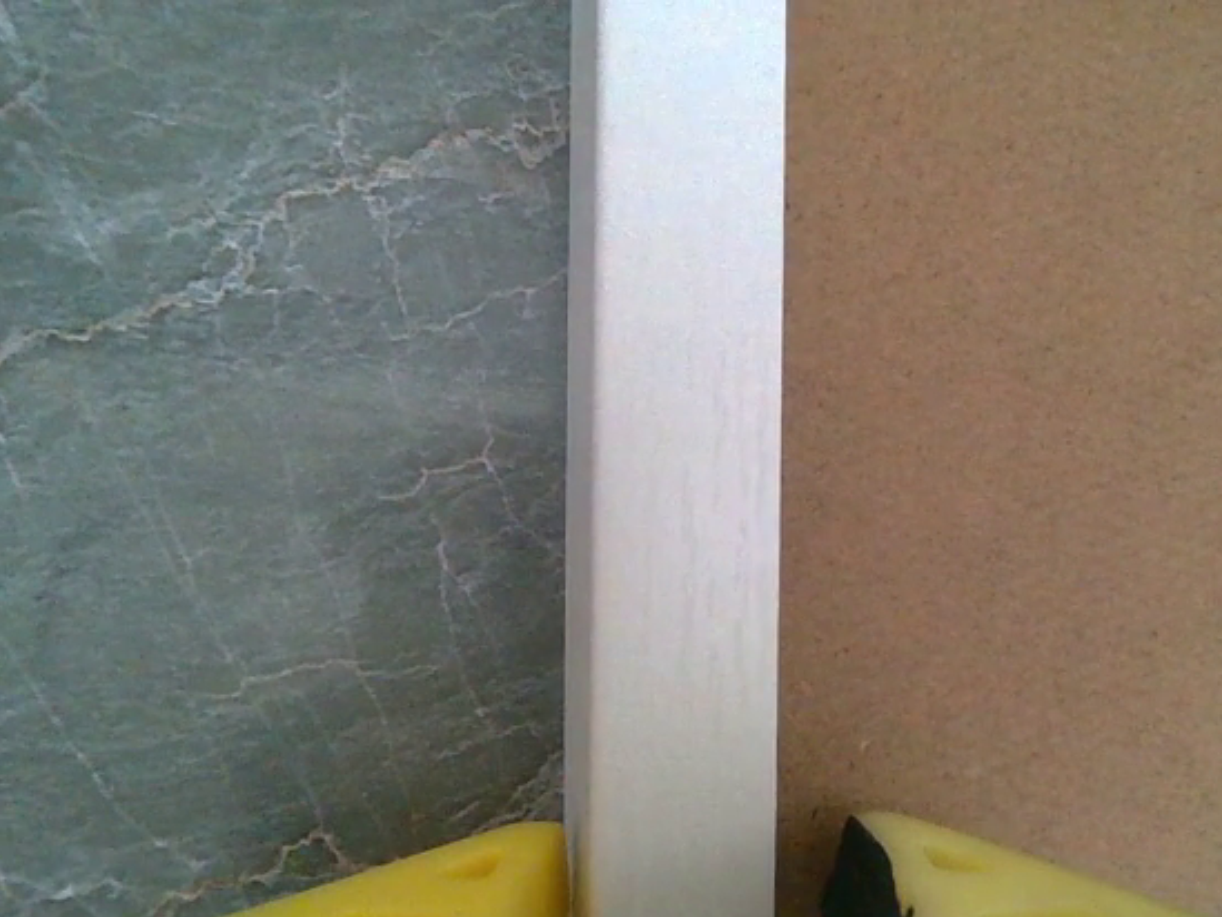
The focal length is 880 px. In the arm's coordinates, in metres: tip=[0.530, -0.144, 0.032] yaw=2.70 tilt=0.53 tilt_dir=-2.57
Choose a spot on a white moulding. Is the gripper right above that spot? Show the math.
White moulding: pixel (677, 79)
Going straight down, the gripper lands at: (710, 860)
Offset right in the image ≈ -0.005 m
Offset up in the image ≈ 0.077 m
Image right, in the arm's axes = (cos(yaw), sin(yaw)) = (cos(2.70), sin(2.70)) = (-0.904, 0.427)
Image up, in the arm's axes = (-sin(yaw), cos(yaw)) = (-0.427, -0.904)
Move = offset right × image right + offset up × image up = -0.005 × (-0.904, 0.427) + 0.077 × (-0.427, -0.904) = (-0.028, -0.072) m
Target = tip + move = (0.530, -0.144) + (-0.028, -0.072) = (0.502, -0.216) m
Length of the move = √((-0.028)² + (-0.072)²) = 0.077 m
Lined up (within 0.02 m)? 0.077 ≥ 0.02, so no
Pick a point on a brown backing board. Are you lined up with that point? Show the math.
Brown backing board: pixel (1102, 361)
Going straight down, the gripper lands at: (710, 860)
Offset right in the image ≈ 0.056 m
Offset up in the image ≈ 0.056 m
Image right, in the arm's axes = (cos(yaw), sin(yaw)) = (cos(2.70), sin(2.70)) = (-0.904, 0.427)
Image up, in the arm's axes = (-sin(yaw), cos(yaw)) = (-0.427, -0.904)
Move = offset right × image right + offset up × image up = 0.056 × (-0.904, 0.427) + 0.056 × (-0.427, -0.904) = (-0.075, -0.027) m
Target = tip + move = (0.530, -0.144) + (-0.075, -0.027) = (0.455, -0.171) m
Length of the move = √((-0.075)² + (-0.027)²) = 0.080 m
Lined up (within 0.02 m)? 0.080 ≥ 0.02, so no
